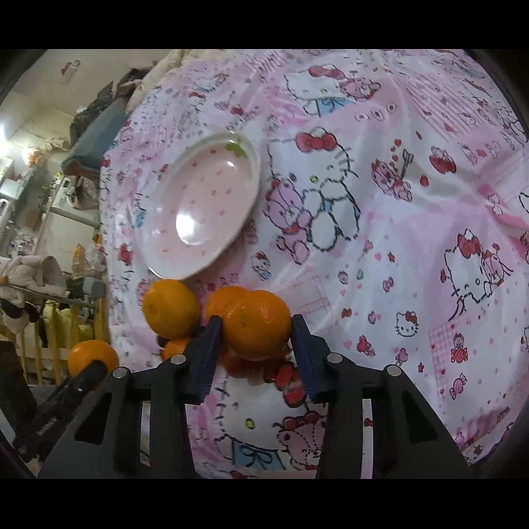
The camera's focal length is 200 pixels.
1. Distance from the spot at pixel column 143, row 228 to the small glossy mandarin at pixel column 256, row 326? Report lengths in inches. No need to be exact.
The small glossy mandarin at pixel column 256, row 326 and the spot at pixel column 143, row 228 are 11 inches apart.
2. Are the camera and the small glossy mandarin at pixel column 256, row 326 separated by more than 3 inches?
yes
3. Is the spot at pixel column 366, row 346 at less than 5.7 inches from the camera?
yes
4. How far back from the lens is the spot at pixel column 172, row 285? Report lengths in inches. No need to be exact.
The estimated depth of the spot at pixel column 172, row 285 from the camera is 7 inches.
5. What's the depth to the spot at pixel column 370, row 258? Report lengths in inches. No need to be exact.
The estimated depth of the spot at pixel column 370, row 258 from the camera is 5 inches.
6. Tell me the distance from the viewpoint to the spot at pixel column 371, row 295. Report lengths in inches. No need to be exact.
The image puts the spot at pixel column 371, row 295 at a depth of 5 inches.
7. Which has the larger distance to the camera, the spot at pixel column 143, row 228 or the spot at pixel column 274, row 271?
Of the pair the spot at pixel column 143, row 228 and the spot at pixel column 274, row 271, the one farther out is the spot at pixel column 143, row 228.
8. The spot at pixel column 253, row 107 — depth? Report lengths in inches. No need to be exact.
Measured from the camera, the spot at pixel column 253, row 107 is 9 inches away.
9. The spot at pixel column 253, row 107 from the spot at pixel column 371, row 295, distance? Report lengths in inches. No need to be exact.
The spot at pixel column 371, row 295 lies at a distance from the spot at pixel column 253, row 107 of about 12 inches.
